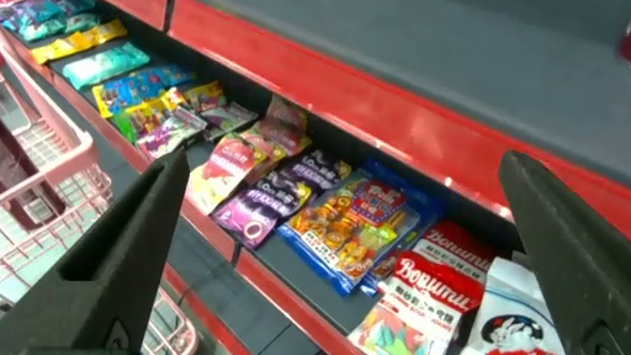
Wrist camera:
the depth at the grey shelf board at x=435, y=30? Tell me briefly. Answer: Around 32.7 cm.
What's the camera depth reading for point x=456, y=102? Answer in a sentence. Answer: The camera is 25.0 cm from point x=456, y=102.
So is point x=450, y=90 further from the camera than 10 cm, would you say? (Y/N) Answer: Y
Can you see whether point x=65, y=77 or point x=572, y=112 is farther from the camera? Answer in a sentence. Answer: Point x=65, y=77 is farther.
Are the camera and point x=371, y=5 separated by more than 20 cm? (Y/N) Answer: Y
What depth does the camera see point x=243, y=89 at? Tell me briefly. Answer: Looks like 101.0 cm.
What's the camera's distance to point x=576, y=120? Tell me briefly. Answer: About 23.6 cm.
